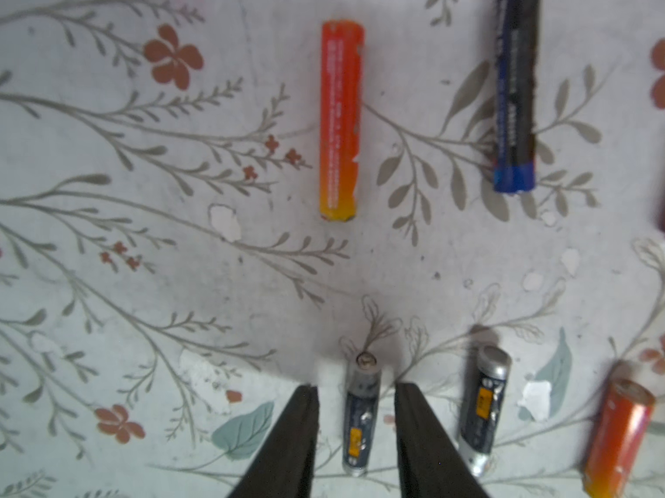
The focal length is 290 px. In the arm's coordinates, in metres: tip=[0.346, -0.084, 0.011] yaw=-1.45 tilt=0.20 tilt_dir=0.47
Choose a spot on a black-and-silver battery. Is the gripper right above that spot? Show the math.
Black-and-silver battery: at (365, 370)
Spot straight below the gripper: (365, 397)
Gap right in the image ≈ 0.000 m
Gap up in the image ≈ 0.009 m
Image right, in the arm's axes = (cos(yaw), sin(yaw)) = (cos(-1.45), sin(-1.45)) = (0.121, -0.993)
Image up, in the arm's axes = (-sin(yaw), cos(yaw)) = (0.993, 0.121)
Move = gap right × image right + gap up × image up = 0.000 × (0.121, -0.993) + 0.009 × (0.993, 0.121) = (0.009, 0.001) m
Goal = tip + move = (0.346, -0.084) + (0.009, 0.001) = (0.355, -0.083) m
Distance to move = √(0.009² + 0.001²) = 0.009 m
Lined up (within 0.02 m)? 0.009 < 0.02, so yes
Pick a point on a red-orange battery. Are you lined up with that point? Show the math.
Red-orange battery: at (630, 402)
Spot straight below the gripper: (365, 397)
Gap right in the image ≈ 0.080 m
Gap up in the image ≈ 0.005 m
Image right, in the arm's axes = (cos(yaw), sin(yaw)) = (cos(-1.45), sin(-1.45)) = (0.121, -0.993)
Image up, in the arm's axes = (-sin(yaw), cos(yaw)) = (0.993, 0.121)
Move = gap right × image right + gap up × image up = 0.080 × (0.121, -0.993) + 0.005 × (0.993, 0.121) = (0.015, -0.079) m
Goal = tip + move = (0.346, -0.084) + (0.015, -0.079) = (0.361, -0.163) m
Distance to move = √(0.015² + (-0.079)²) = 0.080 m
Lined up (within 0.02 m)? 0.080 ≥ 0.02, so no
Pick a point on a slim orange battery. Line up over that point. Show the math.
Slim orange battery: at (345, 69)
Spot straight below the gripper: (365, 397)
Gap right in the image ≈ -0.004 m
Gap up in the image ≈ 0.091 m
Image right, in the arm's axes = (cos(yaw), sin(yaw)) = (cos(-1.45), sin(-1.45)) = (0.121, -0.993)
Image up, in the arm's axes = (-sin(yaw), cos(yaw)) = (0.993, 0.121)
Move = gap right × image right + gap up × image up = -0.004 × (0.121, -0.993) + 0.091 × (0.993, 0.121) = (0.090, 0.015) m
Goal = tip + move = (0.346, -0.084) + (0.090, 0.015) = (0.436, -0.069) m
Distance to move = √(0.090² + 0.015²) = 0.091 m
Lined up to begin with (within 0.02 m)? 0.091 ≥ 0.02, so no
